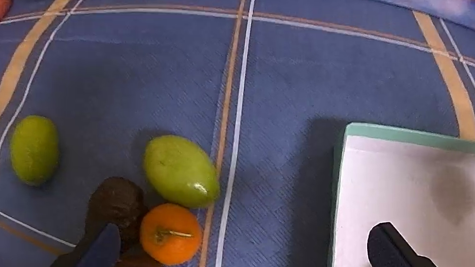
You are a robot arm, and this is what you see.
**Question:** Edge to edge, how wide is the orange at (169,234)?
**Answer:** ~3.5 cm.

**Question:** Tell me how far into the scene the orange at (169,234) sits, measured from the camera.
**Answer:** ~15.0 cm.

